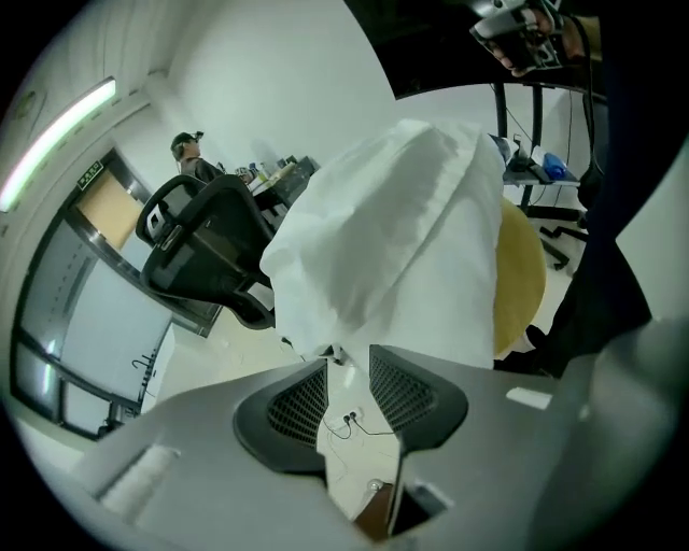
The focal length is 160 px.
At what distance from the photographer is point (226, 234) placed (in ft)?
1.569

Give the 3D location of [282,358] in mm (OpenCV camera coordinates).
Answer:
(-518, 704, 1150)

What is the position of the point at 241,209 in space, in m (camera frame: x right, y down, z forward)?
(-0.351, -0.204, 0.465)

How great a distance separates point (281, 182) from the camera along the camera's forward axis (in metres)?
1.038

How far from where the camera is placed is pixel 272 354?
3.977ft

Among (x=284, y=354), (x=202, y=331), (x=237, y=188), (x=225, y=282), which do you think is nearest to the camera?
(x=237, y=188)

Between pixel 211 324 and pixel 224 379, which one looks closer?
pixel 224 379

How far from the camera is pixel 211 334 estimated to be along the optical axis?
179.2cm

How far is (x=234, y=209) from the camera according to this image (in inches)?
17.59

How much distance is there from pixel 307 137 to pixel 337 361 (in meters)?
1.678

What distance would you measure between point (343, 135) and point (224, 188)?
1030mm

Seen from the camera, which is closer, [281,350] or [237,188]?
[237,188]

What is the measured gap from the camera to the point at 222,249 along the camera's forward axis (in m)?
0.503

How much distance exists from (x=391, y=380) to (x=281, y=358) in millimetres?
1369

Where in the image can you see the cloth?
(398, 237)

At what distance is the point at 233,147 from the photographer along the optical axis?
1269 mm

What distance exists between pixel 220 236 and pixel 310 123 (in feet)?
3.700

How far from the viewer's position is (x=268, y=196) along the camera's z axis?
1071 millimetres
